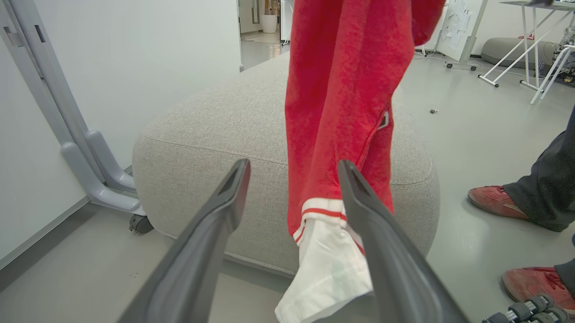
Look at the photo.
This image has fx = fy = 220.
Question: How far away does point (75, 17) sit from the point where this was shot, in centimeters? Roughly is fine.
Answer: I'd estimate 49 centimeters.

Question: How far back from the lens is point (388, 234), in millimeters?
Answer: That's 69 millimeters.

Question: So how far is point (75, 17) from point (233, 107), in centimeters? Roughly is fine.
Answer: Around 48 centimeters, point to point.

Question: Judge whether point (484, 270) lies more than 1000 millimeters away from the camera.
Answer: Nope.

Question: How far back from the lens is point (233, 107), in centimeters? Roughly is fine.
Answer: Approximately 41 centimeters.

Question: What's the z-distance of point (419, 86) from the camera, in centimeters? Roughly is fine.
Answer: The depth is 180 centimeters.

